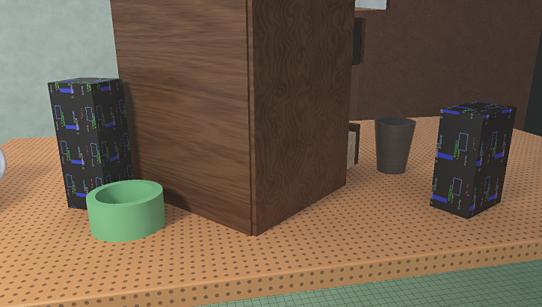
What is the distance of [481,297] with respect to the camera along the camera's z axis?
142.4cm

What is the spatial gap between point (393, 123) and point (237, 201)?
39.7cm

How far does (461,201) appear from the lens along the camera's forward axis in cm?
57.9

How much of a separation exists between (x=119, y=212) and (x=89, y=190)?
123 mm

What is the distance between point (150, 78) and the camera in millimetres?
591

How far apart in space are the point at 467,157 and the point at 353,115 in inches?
46.01

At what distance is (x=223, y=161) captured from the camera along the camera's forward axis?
533 mm

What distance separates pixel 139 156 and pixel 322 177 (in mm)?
294

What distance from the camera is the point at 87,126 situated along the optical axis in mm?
572

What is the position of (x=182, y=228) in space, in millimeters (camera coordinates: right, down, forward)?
(-121, 102, 556)

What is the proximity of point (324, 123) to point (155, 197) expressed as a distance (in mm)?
264

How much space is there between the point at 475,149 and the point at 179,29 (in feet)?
1.385

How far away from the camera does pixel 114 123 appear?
1.989 feet

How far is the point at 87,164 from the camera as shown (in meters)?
0.590

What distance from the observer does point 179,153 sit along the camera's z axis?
0.589 metres

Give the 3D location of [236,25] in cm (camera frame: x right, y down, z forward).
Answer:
(-3.9, -14.6, 46.7)

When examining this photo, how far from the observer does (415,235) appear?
0.533 meters

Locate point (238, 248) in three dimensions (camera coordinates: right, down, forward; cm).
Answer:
(-4.0, 11.7, 50.3)
